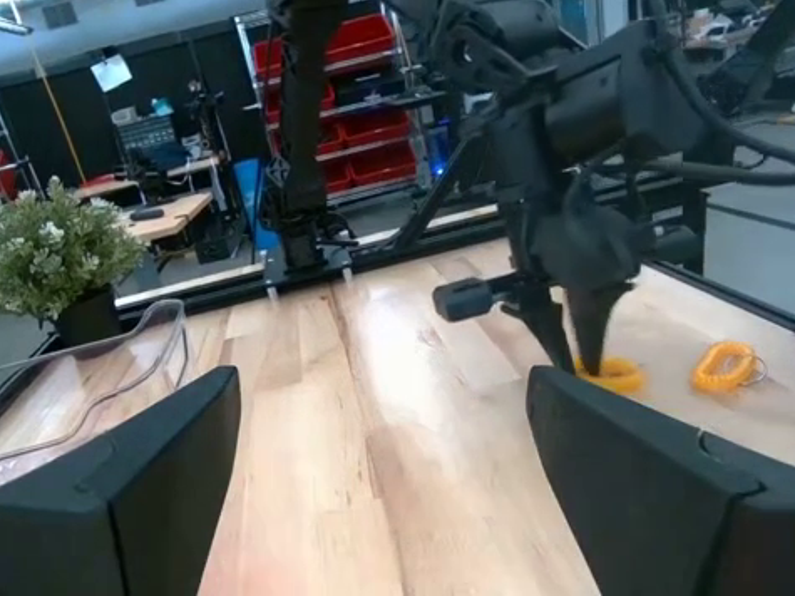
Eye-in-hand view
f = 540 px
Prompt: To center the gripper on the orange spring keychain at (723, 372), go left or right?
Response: right

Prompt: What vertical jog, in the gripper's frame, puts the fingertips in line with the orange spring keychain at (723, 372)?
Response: down: 12.5 cm

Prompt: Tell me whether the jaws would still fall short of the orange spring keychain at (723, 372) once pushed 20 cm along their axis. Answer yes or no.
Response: yes

